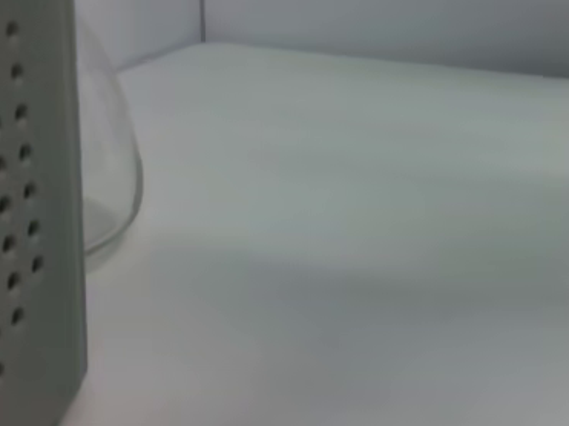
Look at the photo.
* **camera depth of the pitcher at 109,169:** 0.397 m.
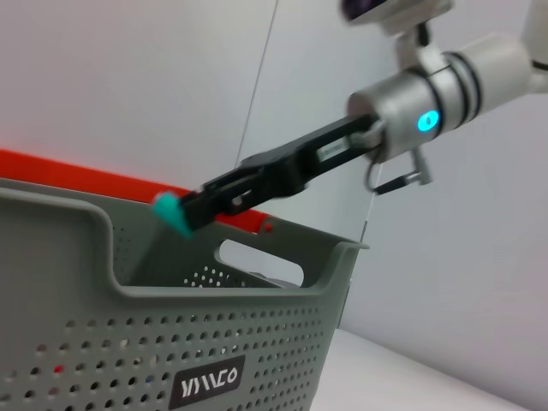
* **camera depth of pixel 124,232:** 0.533 m.
